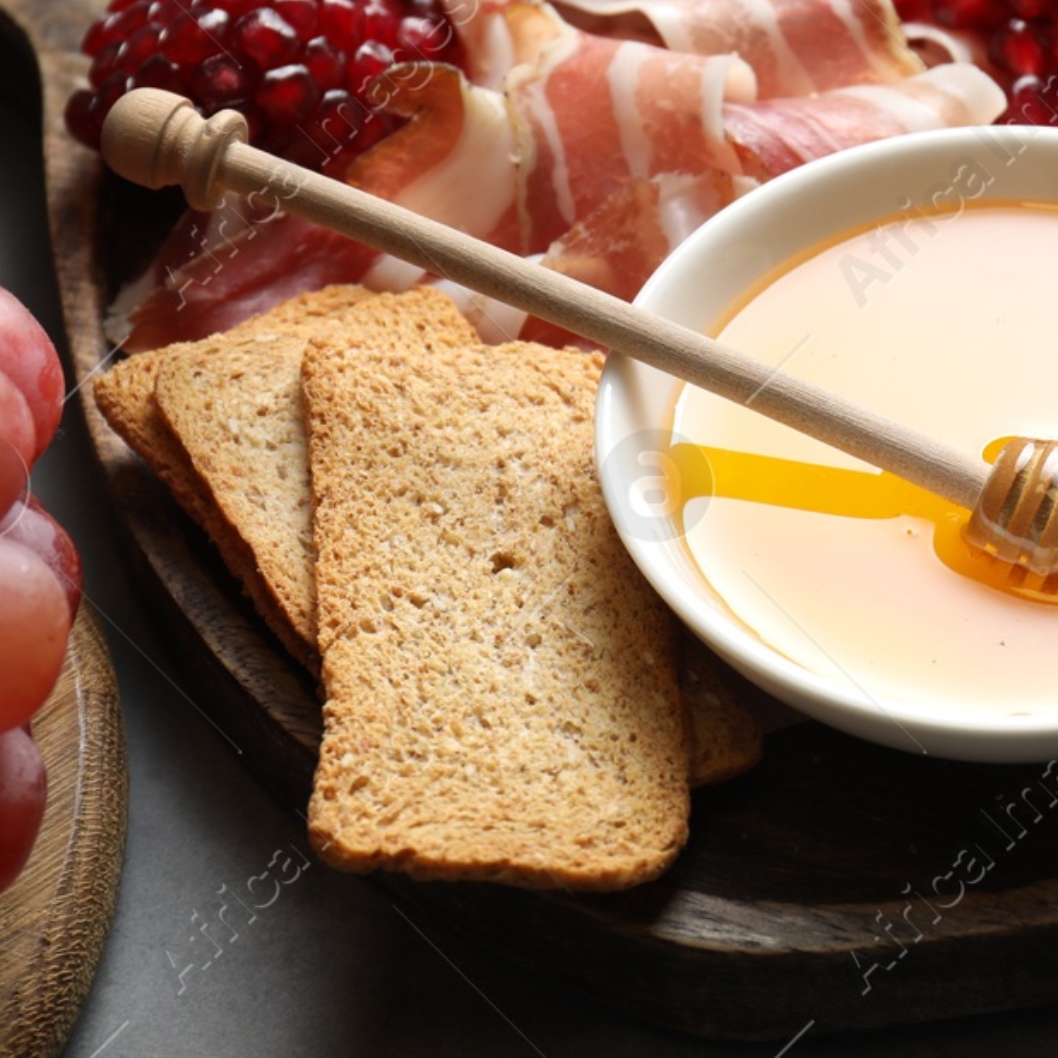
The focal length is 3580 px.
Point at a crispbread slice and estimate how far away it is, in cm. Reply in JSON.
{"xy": [487, 627], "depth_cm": 48.0}
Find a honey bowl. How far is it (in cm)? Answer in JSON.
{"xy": [1000, 358], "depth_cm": 50.3}
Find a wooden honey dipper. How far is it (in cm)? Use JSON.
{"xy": [1000, 500], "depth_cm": 46.9}
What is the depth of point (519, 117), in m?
0.56
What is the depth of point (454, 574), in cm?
48.5
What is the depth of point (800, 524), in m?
0.48
